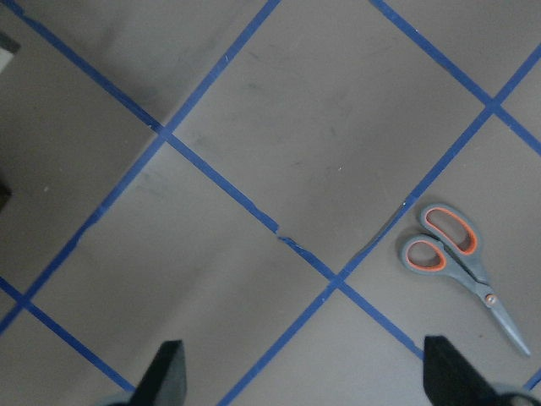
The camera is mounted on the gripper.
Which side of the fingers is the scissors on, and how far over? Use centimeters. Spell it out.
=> Right by eighteen centimetres.
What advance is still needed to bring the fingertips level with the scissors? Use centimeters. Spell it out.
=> Twenty-five centimetres.
